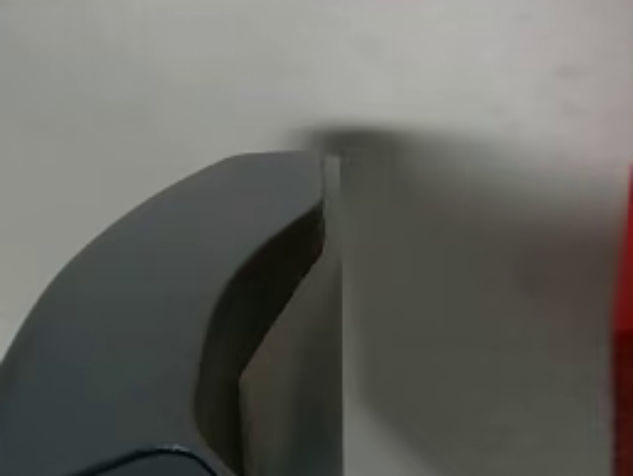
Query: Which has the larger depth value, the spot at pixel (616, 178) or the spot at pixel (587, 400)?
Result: the spot at pixel (587, 400)
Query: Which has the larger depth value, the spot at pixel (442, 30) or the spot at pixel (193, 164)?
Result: the spot at pixel (193, 164)
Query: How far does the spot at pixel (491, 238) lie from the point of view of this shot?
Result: about 14.8 cm
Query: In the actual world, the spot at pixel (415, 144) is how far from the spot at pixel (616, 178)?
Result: about 2.9 cm
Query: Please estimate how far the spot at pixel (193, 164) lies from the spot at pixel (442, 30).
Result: about 4.8 cm
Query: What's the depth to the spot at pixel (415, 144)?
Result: about 14.3 cm
